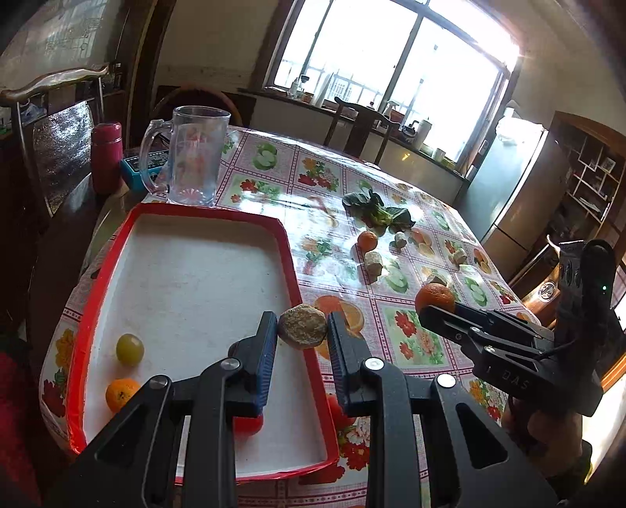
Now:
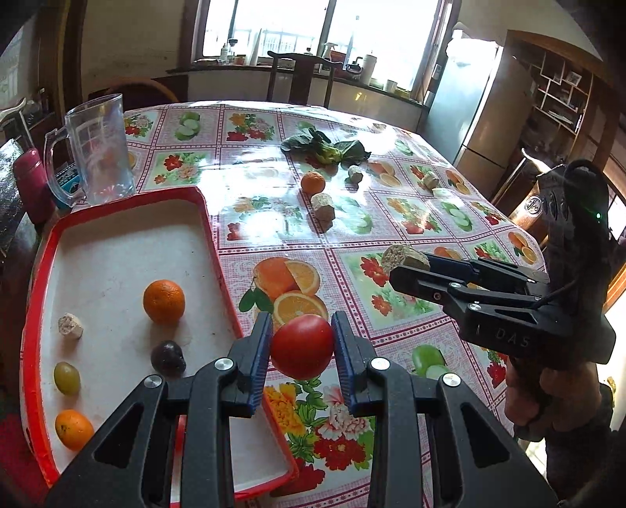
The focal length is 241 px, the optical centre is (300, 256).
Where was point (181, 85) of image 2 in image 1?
[248, 107]
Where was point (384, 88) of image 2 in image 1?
[433, 156]
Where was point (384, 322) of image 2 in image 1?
[406, 364]
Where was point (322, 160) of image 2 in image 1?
[375, 220]
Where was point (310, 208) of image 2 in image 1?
[362, 261]
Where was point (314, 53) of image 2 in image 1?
[376, 108]
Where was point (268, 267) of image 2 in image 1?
[326, 302]
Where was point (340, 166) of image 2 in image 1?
[388, 229]
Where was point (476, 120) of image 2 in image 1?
[511, 201]
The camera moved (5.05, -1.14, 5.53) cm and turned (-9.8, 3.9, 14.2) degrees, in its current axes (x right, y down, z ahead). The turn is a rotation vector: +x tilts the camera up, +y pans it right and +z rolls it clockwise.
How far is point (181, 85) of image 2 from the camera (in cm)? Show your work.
Same point in image 1: (248, 107)
Lens distortion: too large to triangulate
Estimated depth ≈ 112.9 cm
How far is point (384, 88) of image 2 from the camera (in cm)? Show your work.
Same point in image 1: (433, 156)
Lens distortion: too large to triangulate
Estimated depth ≈ 138.5 cm
